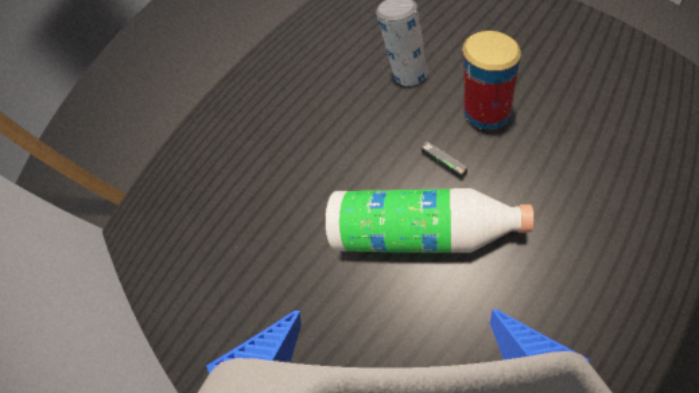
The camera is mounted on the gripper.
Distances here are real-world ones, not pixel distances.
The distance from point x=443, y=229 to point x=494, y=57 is 190 mm.
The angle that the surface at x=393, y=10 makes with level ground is 2 degrees.
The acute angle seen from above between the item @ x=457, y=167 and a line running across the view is 45 degrees.
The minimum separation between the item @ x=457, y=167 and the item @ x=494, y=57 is 62 mm.
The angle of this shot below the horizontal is 61 degrees.
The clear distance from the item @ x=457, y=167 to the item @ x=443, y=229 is 32 mm.
